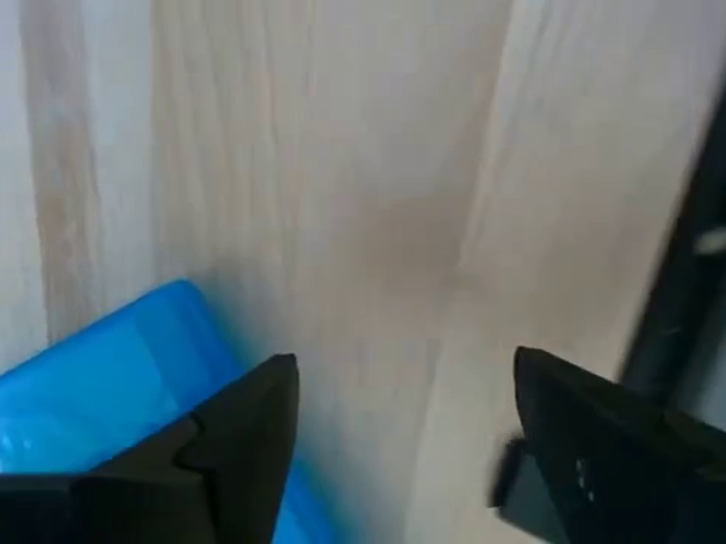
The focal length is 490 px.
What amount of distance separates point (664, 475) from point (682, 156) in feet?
0.26

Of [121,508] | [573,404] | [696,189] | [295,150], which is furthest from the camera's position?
[295,150]

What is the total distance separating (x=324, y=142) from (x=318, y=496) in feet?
0.41

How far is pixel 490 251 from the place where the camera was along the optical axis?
13.1cm

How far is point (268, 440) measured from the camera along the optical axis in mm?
81

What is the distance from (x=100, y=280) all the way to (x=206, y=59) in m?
0.09

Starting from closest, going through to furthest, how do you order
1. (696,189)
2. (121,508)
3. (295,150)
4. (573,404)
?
(121,508) < (573,404) < (696,189) < (295,150)

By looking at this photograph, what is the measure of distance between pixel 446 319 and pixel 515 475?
52mm

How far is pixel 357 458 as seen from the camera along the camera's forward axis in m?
0.17

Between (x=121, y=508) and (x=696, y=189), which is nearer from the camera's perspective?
(x=121, y=508)

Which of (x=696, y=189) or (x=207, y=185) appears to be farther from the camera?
(x=207, y=185)

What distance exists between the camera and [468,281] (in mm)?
135

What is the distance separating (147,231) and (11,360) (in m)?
0.10

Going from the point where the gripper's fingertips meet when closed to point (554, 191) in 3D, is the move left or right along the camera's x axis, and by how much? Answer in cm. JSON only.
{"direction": "right", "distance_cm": 3.8}

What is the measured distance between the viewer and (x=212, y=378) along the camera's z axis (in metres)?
0.16

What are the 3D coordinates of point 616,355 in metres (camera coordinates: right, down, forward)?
(0.067, 0.022, 0.129)

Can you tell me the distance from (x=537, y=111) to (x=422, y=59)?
31mm

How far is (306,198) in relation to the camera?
143mm

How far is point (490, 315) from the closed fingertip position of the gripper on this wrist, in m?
0.04

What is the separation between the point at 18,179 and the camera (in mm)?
175

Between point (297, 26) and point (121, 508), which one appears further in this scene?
point (297, 26)

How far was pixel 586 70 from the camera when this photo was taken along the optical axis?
112 mm

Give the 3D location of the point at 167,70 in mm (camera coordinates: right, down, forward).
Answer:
(-58, -60, 144)

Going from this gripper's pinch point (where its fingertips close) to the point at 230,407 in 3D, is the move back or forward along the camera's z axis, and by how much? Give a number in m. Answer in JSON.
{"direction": "back", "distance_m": 0.033}

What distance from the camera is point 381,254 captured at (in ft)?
0.46

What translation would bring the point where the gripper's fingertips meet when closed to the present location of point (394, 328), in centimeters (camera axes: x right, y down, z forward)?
(0.0, -0.3, 3.7)

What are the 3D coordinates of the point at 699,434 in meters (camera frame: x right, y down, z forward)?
(0.046, 0.022, 0.066)
